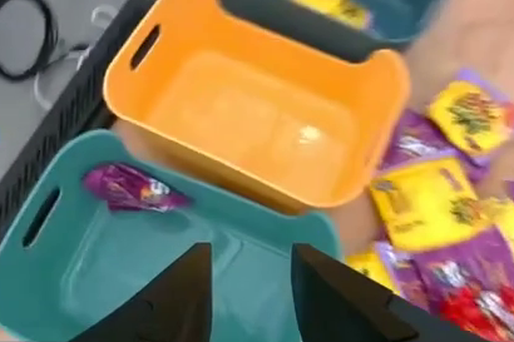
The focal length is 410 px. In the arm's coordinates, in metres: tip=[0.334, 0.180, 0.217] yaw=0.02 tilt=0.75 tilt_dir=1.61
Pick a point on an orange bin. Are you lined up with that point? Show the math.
Orange bin: at (267, 115)
Where the gripper would land, going straight down: (243, 325)
Error right in the picture ≈ 0.027 m
Error up in the picture ≈ 0.184 m
Picture right, in the arm's axes = (cos(yaw), sin(yaw)) = (cos(0.02), sin(0.02)) = (1.000, 0.020)
Picture up, in the arm's axes = (-sin(yaw), cos(yaw)) = (-0.020, 1.000)
Move = error right × picture right + error up × picture up = 0.027 × (1.000, 0.020) + 0.184 × (-0.020, 1.000) = (0.023, 0.185) m
Goal = tip + move = (0.334, 0.180) + (0.023, 0.185) = (0.357, 0.365) m
Distance to move = √(0.023² + 0.185²) = 0.186 m
Lined up (within 0.02 m)? 0.186 ≥ 0.02, so no
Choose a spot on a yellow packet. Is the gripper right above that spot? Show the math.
Yellow packet: at (424, 193)
Where the gripper would land, going straight down: (243, 325)
Error right in the picture ≈ 0.149 m
Error up in the picture ≈ 0.100 m
Picture right, in the arm's axes = (cos(yaw), sin(yaw)) = (cos(0.02), sin(0.02)) = (1.000, 0.020)
Picture up, in the arm's axes = (-sin(yaw), cos(yaw)) = (-0.020, 1.000)
Move = error right × picture right + error up × picture up = 0.149 × (1.000, 0.020) + 0.100 × (-0.020, 1.000) = (0.147, 0.103) m
Goal = tip + move = (0.334, 0.180) + (0.147, 0.103) = (0.481, 0.283) m
Distance to move = √(0.147² + 0.103²) = 0.179 m
Lined up (within 0.02 m)? 0.179 ≥ 0.02, so no
